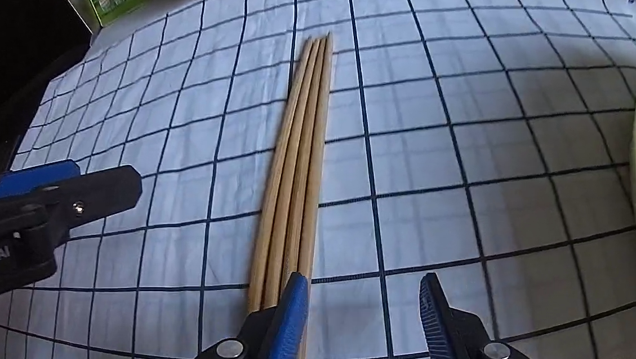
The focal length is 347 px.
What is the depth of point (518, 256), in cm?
15.0
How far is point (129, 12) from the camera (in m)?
0.362
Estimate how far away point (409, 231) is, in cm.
16.3
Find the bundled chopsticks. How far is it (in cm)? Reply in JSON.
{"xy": [300, 158], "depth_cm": 18.3}
